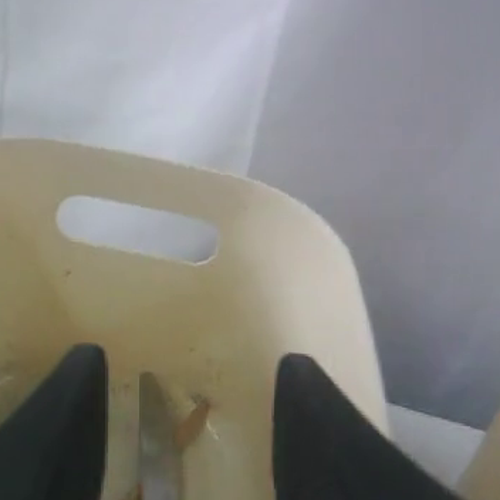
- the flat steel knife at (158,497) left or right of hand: Left
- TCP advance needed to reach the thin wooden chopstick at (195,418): 206mm
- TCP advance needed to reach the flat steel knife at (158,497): 166mm
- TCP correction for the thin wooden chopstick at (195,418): Right 3mm; down 159mm
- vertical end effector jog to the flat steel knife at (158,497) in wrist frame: Down 174mm
